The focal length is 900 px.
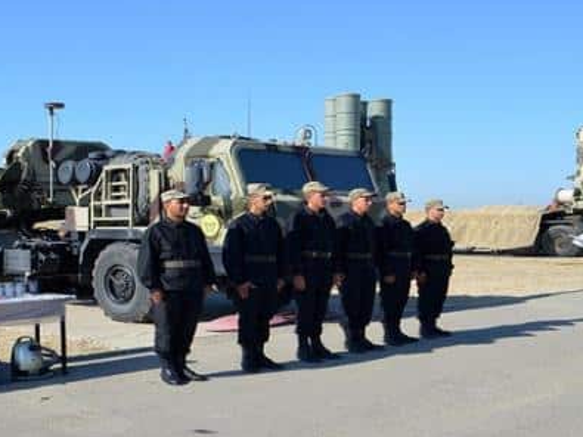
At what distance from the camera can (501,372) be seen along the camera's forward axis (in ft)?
27.2

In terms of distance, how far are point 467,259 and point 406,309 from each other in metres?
17.2

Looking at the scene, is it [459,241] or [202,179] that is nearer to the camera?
[202,179]

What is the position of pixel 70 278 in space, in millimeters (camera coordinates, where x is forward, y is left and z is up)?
(14298, 3561, -965)

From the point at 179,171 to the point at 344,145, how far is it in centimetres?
640

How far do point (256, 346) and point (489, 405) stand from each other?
2.36 m

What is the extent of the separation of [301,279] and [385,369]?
3.92 feet

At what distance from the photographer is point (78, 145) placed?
15.5 metres

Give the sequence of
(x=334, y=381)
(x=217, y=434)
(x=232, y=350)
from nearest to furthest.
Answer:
1. (x=217, y=434)
2. (x=334, y=381)
3. (x=232, y=350)

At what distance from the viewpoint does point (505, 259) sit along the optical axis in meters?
30.6

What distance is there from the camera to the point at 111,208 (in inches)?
508

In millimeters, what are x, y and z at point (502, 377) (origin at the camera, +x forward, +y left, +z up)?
(8069, -1823, -1379)

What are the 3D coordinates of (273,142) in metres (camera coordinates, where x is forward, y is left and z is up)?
(12.74, 0.25, 1.07)

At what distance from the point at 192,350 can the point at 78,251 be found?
4.74 meters

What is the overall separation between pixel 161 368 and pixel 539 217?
81.3ft

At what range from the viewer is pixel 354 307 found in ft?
31.7

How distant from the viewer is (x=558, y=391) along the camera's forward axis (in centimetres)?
742

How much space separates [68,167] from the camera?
1408cm

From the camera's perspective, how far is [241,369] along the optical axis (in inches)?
332

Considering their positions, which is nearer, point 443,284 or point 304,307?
point 304,307

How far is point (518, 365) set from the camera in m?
8.70

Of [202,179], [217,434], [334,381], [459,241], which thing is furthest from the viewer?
[459,241]
